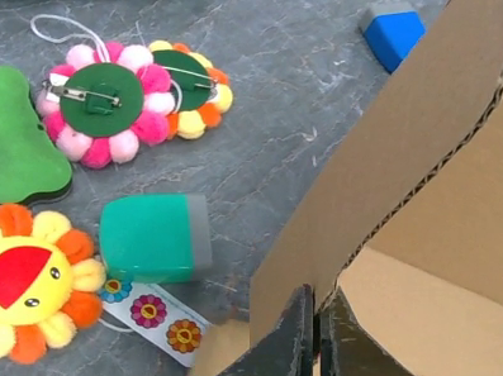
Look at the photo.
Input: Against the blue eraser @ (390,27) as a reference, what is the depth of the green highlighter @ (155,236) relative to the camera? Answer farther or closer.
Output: Closer
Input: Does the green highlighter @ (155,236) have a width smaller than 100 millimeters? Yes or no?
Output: Yes
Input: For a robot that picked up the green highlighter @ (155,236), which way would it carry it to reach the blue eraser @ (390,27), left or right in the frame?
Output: Right
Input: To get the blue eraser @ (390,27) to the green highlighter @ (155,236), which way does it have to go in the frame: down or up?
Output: Down
